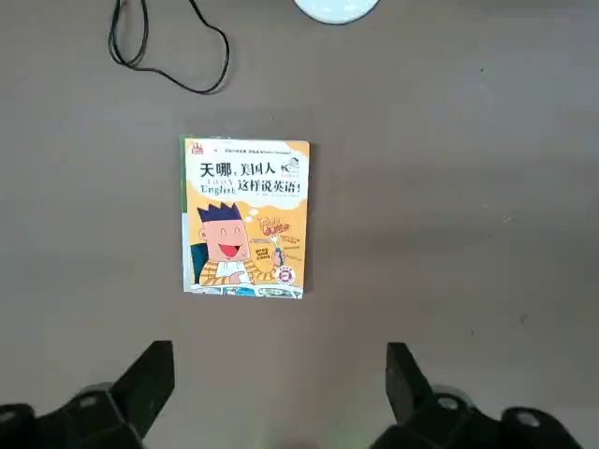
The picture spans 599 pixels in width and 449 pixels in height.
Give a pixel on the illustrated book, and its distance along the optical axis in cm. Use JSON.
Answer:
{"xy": [246, 224], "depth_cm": 53.6}

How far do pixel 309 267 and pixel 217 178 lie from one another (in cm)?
19.8

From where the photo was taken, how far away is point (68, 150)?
53.7cm

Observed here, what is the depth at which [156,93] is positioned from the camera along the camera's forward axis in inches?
20.42

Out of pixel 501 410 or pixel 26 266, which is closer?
pixel 26 266

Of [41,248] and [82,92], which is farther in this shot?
[41,248]

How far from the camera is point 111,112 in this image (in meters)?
0.525

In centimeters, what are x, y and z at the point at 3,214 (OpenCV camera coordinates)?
(-46.4, -2.3, 56.1)

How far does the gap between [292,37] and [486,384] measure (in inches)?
25.44

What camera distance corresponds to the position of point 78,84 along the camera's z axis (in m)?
0.516

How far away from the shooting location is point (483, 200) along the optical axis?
0.552 metres

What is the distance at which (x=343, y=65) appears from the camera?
50.7 cm

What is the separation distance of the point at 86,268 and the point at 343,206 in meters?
0.424

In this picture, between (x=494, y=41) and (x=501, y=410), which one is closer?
(x=494, y=41)

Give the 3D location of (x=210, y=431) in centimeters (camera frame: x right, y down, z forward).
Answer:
(-16.6, 36.9, 65.7)

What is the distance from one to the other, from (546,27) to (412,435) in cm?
61.2

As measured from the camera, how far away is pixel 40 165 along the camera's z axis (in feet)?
1.780

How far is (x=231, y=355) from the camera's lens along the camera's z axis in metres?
0.617
